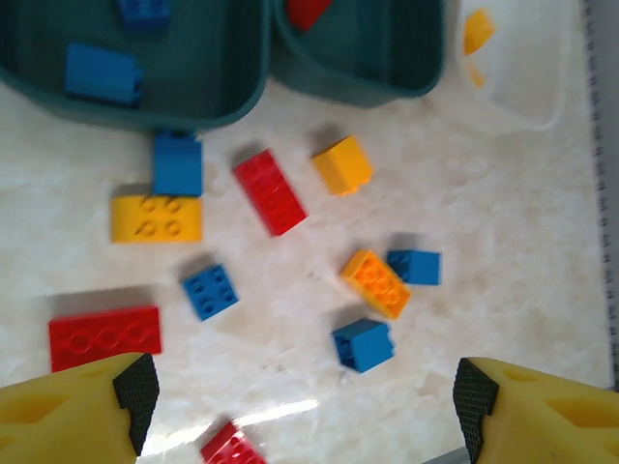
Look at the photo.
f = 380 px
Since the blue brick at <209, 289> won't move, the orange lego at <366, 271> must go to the left in the image to meet it.
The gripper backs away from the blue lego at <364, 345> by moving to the left.
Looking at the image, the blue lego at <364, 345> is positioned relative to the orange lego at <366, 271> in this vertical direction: down.
